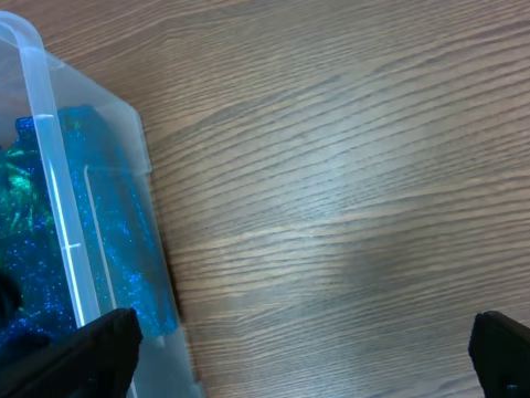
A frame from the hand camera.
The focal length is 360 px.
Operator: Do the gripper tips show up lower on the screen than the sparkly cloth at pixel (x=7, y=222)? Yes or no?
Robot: Yes
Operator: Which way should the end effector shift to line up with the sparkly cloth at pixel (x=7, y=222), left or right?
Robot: left
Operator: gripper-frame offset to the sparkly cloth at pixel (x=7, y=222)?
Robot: Left: 24.9cm; down: 7.1cm; forward: 18.7cm
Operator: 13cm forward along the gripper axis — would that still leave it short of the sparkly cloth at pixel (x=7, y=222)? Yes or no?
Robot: Yes
